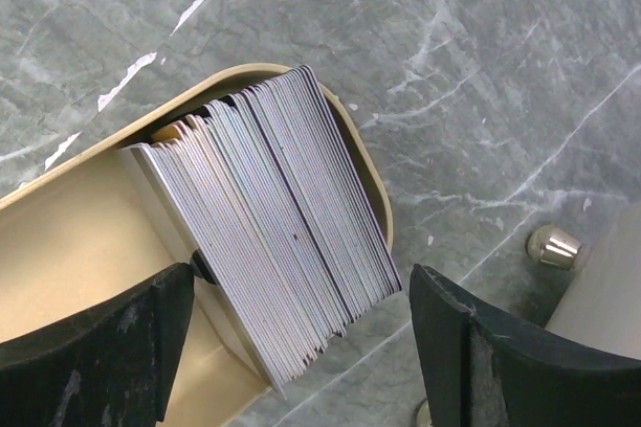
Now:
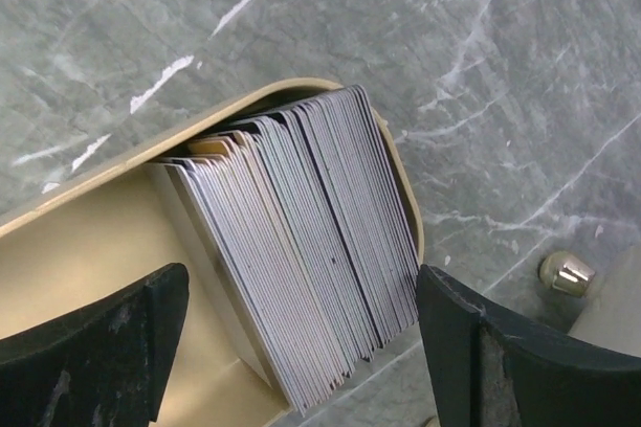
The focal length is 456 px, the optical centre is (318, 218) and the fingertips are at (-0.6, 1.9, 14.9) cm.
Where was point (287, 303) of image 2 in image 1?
[252, 280]
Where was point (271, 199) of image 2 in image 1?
[226, 177]
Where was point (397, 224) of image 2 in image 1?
[356, 198]
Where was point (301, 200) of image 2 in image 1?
[256, 177]
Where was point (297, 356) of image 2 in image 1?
[267, 332]
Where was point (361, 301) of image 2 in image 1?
[327, 276]
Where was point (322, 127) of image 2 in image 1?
[272, 107]
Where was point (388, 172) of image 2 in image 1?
[341, 147]
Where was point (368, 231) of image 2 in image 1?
[326, 206]
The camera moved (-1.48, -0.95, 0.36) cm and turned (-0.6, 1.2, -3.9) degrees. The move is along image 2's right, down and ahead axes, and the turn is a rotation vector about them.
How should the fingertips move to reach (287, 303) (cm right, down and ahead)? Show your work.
Match in image 1: (252, 280)
Lens distortion: small
Corrected for the turn = (252, 280) rotated by (0.6, -1.2, 3.9) degrees = (238, 270)
Parallax in x = 238 - 287 = -49 px
Pixels from centre = 238 - 318 = -80 px
Depth = (focal length · move right - pixels from centre · move ahead) / parallax = (456 · (-1.48) - (-80) · 0.36) / (-49) = (-674.88 - (-28.8)) / (-49) = -646.08 / (-49) = 13.2 cm
Right of the camera = (x - centre x) · depth / focal length = (287 - 318) · 13.2 / 456 = -0.9 cm
Down from the camera = (y - centre y) · depth / focal length = (303 - 218) · 13.2 / 456 = 2.5 cm
Offset = (right, down, depth) - fingertips = (-0.9, 2.5, 13.2) - (-0.6, 1.9, 14.9) = (-0.3, 0.6, -1.7) cm
Between the fingers? yes
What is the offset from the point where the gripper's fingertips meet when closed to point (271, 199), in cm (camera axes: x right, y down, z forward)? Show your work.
Match in image 1: (226, 177)
Lens distortion: small
Corrected for the turn = (226, 177) rotated by (0.6, -1.2, 3.9) degrees = (219, 165)
Parallax in x = 219 - 271 = -52 px
Pixels from centre = 219 - 318 = -99 px
Depth = (focal length · move right - pixels from centre · move ahead) / parallax = (456 · (-1.48) - (-99) · 0.36) / (-52) = (-674.88 - (-35.64)) / (-52) = -639.24 / (-52) = 12.3 cm
Right of the camera = (x - centre x) · depth / focal length = (271 - 318) · 12.3 / 456 = -1.3 cm
Down from the camera = (y - centre y) · depth / focal length = (199 - 218) · 12.3 / 456 = -0.5 cm
Offset = (right, down, depth) - fingertips = (-1.3, -0.5, 12.3) - (-0.6, 1.9, 14.9) = (-0.7, -2.4, -2.6) cm
Between the fingers? no
